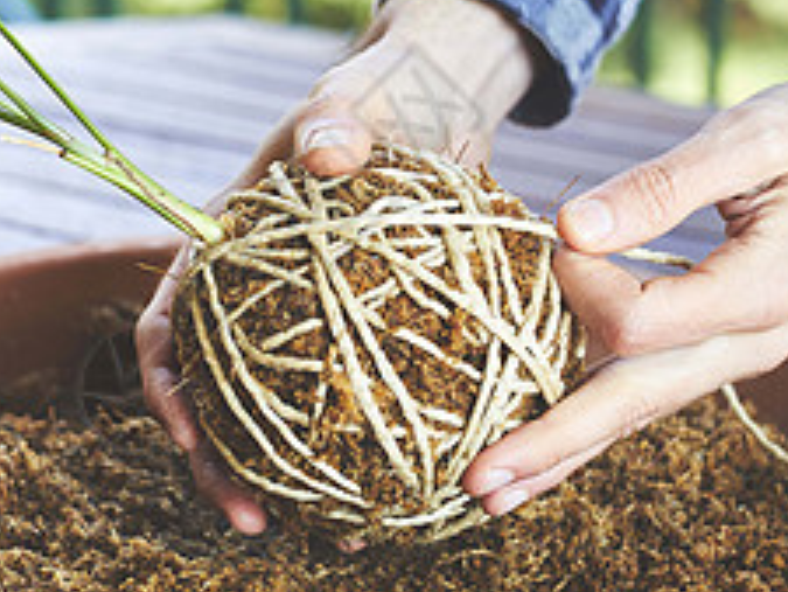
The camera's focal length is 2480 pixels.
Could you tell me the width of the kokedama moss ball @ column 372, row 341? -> 4.7 inches.
